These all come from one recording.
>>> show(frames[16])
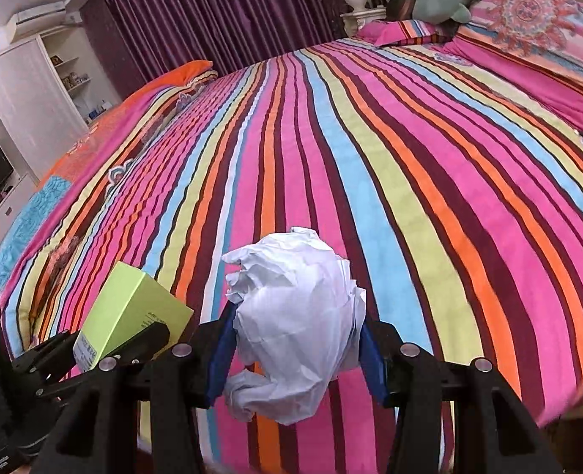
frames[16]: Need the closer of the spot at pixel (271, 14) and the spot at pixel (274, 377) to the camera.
The spot at pixel (274, 377) is closer.
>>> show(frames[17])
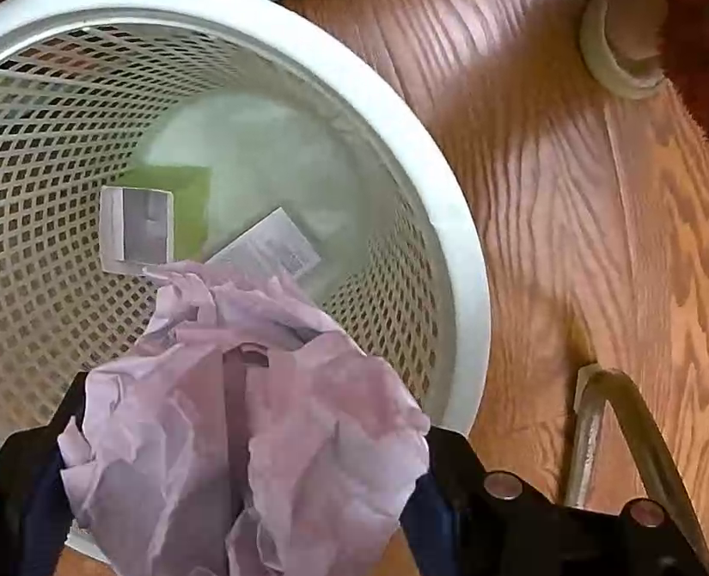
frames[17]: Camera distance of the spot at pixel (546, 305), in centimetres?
38.8 centimeters.
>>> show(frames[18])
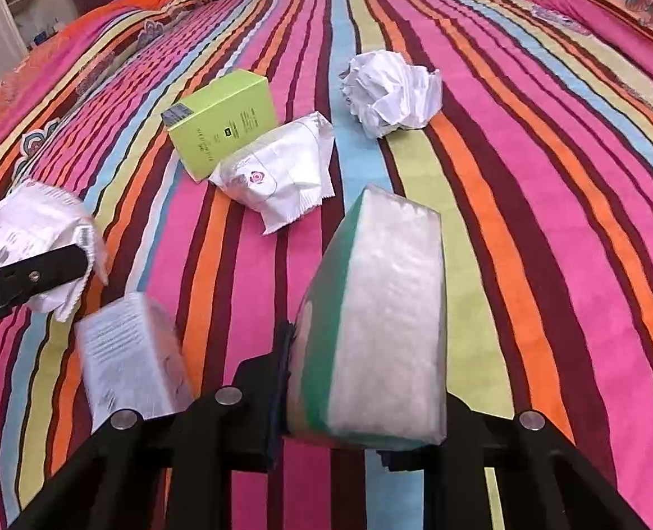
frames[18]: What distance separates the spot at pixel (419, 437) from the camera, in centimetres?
Approximately 6.6 centimeters.
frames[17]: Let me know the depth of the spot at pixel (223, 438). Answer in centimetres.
It's 8.1 centimeters away.
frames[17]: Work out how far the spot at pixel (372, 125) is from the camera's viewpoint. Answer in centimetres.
I'd estimate 13.2 centimeters.
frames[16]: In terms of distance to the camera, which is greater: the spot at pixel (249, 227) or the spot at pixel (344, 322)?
It's the spot at pixel (249, 227).
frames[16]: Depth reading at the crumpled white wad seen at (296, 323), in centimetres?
Maybe 8.4 centimeters.
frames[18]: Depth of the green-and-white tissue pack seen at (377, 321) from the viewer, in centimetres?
Depth: 7.8 centimeters.
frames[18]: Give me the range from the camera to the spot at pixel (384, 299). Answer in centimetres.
About 8.1 centimeters.
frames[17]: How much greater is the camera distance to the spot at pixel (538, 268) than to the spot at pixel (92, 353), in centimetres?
I'd say 12.4 centimeters.
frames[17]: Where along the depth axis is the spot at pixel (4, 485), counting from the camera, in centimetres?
Estimated at 6.8 centimeters.
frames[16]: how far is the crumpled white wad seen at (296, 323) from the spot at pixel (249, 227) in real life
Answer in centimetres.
Somewhere around 20.0 centimeters.
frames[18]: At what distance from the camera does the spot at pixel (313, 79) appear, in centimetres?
31.9 centimeters or so.
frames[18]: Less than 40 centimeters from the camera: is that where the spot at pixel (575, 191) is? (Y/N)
Y
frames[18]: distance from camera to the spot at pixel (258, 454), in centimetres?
Looks like 6.6 centimeters.
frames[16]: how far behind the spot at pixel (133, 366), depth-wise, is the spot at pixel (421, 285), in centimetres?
by 10.1 centimeters
